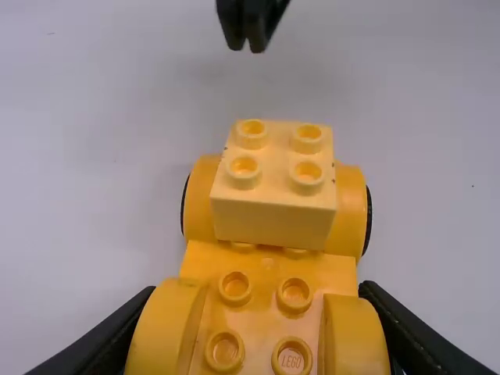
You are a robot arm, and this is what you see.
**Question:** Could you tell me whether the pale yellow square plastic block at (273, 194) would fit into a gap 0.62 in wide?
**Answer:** No.

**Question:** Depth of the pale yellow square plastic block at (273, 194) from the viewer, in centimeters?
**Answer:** Its depth is about 7.7 cm.

